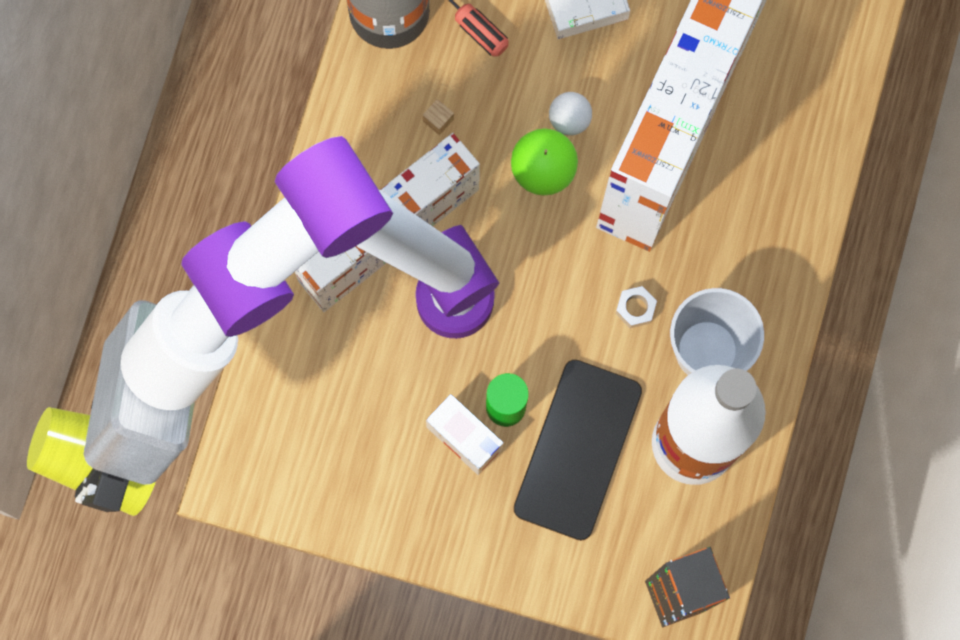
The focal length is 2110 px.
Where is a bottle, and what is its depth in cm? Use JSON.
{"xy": [708, 424], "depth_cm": 167.0}
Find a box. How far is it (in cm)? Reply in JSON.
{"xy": [464, 434], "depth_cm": 184.7}
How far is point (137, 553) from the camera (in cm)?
273.1
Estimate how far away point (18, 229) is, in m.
2.35
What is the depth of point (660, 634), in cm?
186.1
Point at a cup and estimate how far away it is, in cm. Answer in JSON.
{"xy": [716, 331], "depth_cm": 191.0}
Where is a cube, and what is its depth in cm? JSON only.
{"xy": [438, 117], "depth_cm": 193.0}
